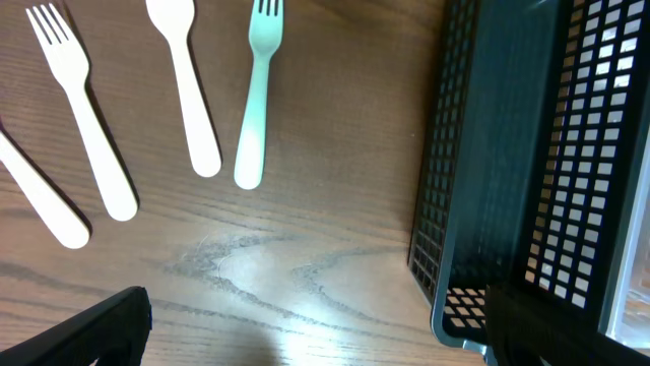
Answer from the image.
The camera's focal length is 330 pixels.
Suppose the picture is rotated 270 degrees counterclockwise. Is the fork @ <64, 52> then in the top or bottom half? top
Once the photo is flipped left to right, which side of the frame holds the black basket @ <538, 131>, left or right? left
